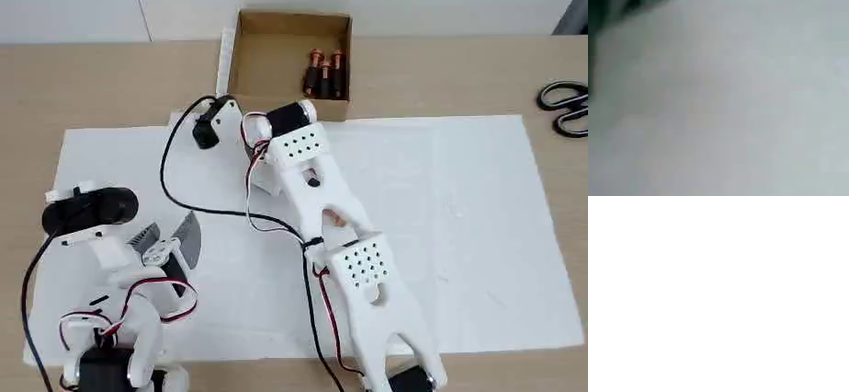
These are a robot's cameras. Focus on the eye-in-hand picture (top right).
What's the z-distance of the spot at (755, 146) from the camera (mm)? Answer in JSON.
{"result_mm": 140}

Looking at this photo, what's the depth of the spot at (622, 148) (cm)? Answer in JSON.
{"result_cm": 13.6}

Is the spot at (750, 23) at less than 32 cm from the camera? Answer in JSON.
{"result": true}

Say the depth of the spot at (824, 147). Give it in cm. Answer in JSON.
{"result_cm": 14.3}

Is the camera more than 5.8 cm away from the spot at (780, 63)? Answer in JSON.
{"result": true}

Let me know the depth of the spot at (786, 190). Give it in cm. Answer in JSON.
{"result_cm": 14.6}

